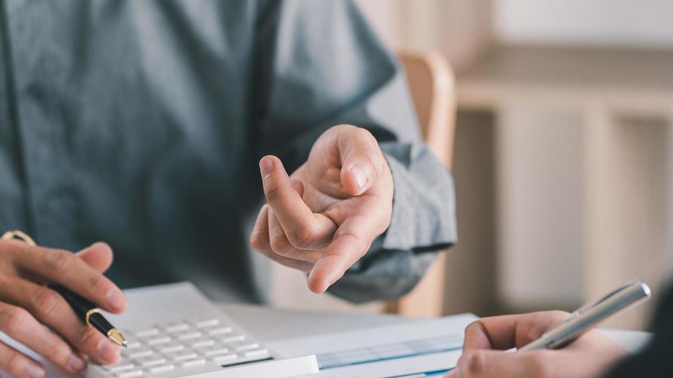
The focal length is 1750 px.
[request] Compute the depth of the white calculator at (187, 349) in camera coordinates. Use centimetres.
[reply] 108.7 cm
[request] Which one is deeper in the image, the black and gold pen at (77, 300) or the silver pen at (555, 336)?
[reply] the black and gold pen
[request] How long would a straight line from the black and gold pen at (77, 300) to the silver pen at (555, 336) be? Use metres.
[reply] 0.319 m
